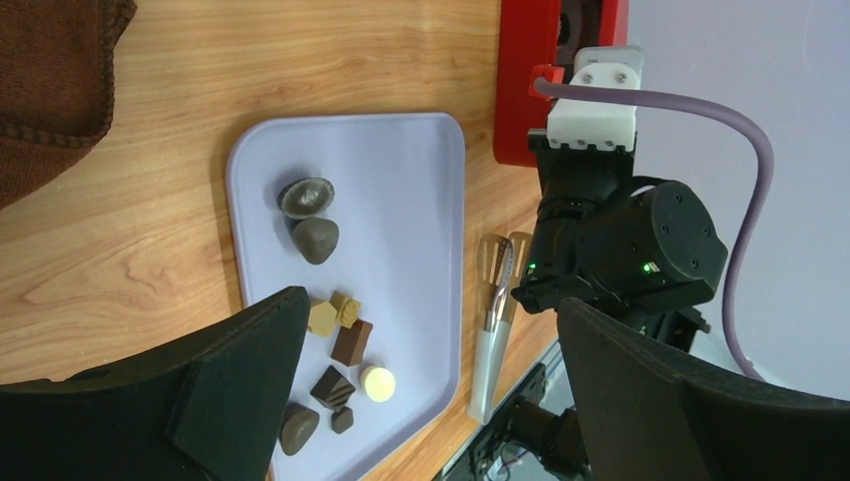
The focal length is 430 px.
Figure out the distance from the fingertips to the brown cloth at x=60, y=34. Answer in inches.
7.0
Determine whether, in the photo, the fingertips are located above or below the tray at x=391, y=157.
below
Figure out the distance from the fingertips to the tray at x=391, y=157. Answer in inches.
8.5
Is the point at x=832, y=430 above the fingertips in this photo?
no
